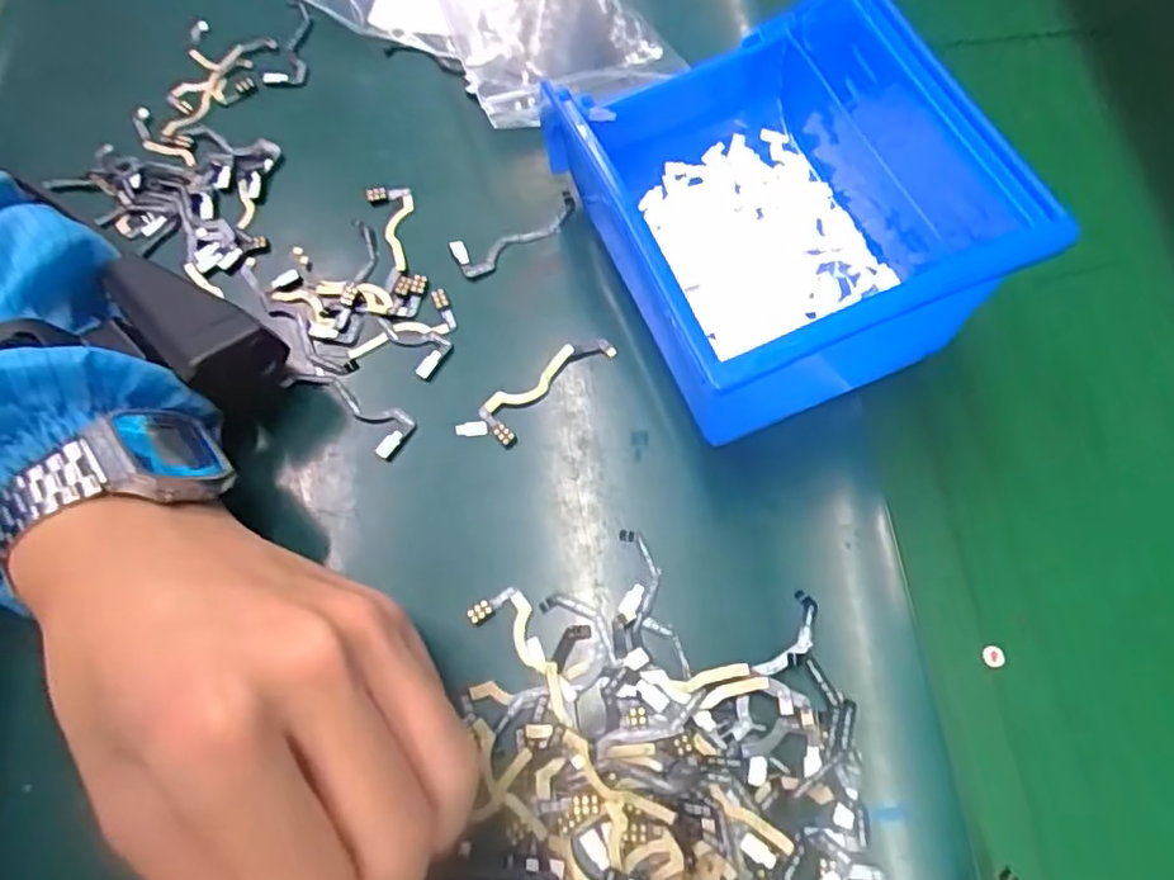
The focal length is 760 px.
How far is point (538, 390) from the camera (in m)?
0.270
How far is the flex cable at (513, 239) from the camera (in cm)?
29.9
